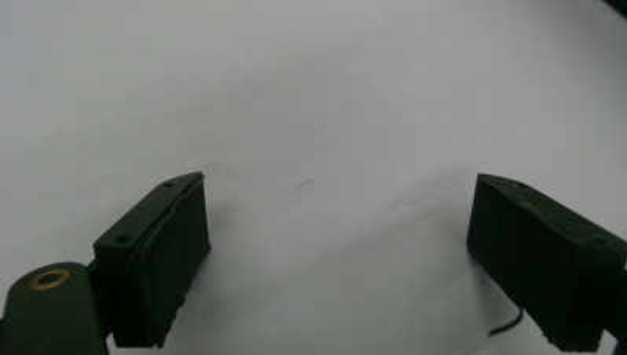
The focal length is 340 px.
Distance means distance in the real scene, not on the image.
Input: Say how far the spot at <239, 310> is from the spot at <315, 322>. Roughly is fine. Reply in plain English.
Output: The direct distance between the spot at <239, 310> and the spot at <315, 322> works out to 2 centimeters.
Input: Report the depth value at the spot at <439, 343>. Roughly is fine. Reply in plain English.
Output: The spot at <439, 343> appears at a camera distance of 9 centimeters.
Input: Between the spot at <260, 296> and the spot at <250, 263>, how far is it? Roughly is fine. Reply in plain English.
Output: Measured in 3D, the distance from the spot at <250, 263> to the spot at <260, 296> is 1 centimeter.
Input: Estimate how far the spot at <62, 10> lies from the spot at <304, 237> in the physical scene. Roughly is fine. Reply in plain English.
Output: The estimated distance from the spot at <62, 10> to the spot at <304, 237> is 14 centimeters.
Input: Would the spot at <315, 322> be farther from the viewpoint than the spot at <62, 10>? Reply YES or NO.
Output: NO
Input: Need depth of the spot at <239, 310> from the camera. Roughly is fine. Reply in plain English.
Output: The spot at <239, 310> is at a depth of 10 centimeters.
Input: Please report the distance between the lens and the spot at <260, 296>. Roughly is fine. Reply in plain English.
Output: The picture puts the spot at <260, 296> at a depth of 10 centimeters.
